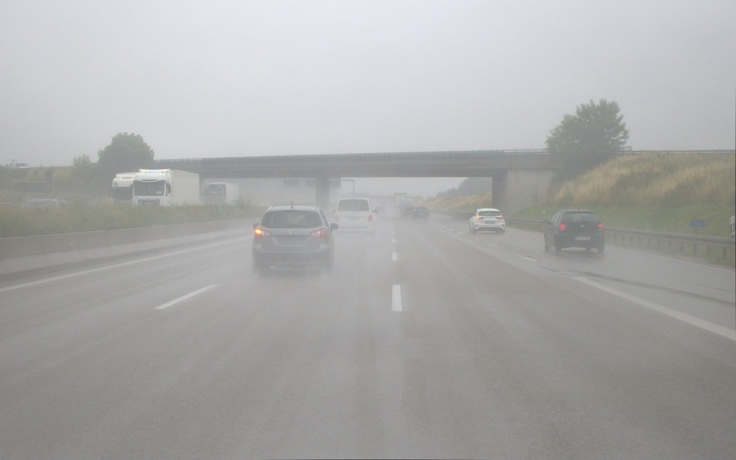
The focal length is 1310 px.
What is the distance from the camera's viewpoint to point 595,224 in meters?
42.3

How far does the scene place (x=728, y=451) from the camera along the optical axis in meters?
8.13

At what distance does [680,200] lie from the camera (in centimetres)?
6880

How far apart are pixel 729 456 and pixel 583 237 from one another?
114 ft

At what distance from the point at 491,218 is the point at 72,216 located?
137 ft

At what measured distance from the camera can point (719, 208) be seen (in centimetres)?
5916

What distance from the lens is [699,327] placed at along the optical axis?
53.8ft

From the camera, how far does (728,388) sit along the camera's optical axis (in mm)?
10975

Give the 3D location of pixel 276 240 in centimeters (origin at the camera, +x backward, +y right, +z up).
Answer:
(-2694, -182, -31)

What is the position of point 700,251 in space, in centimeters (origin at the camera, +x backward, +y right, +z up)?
(-4576, 1167, -90)

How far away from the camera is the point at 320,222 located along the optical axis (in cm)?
2698

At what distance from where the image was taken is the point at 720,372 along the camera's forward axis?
12.1 metres

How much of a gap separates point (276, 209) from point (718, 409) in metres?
17.9

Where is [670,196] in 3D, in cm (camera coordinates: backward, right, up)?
(-7357, 1709, 159)

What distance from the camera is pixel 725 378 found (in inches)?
452
